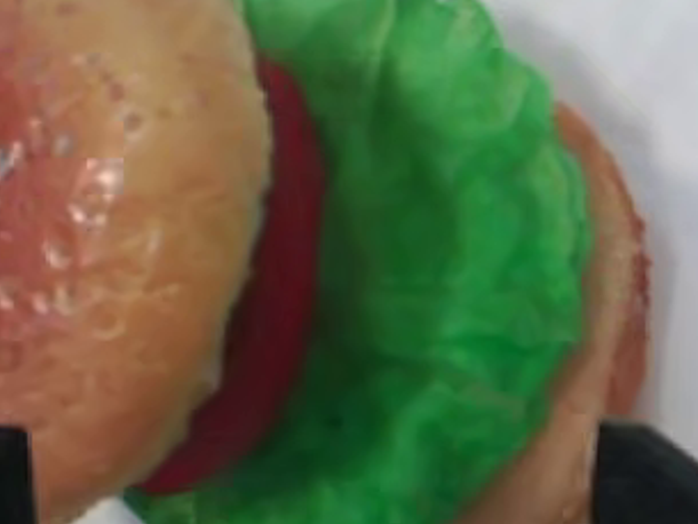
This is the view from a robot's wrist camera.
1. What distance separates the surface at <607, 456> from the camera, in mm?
about 114 mm
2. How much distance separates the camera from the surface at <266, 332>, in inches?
about 6.8 in
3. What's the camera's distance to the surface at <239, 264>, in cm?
about 14.4 cm
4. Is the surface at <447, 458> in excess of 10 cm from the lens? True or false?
true
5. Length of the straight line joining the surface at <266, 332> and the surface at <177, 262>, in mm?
about 39 mm
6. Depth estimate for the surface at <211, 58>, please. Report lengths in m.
about 0.144 m
